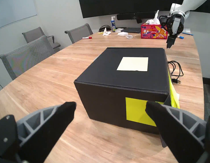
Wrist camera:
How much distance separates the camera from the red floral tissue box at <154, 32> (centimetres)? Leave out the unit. 84.5
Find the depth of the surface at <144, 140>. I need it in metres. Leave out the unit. 0.269
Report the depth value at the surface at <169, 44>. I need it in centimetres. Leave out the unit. 46.5
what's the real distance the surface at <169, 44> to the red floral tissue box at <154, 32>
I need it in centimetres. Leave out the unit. 46.6
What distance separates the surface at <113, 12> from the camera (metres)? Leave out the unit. 1.267
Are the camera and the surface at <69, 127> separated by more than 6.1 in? Yes
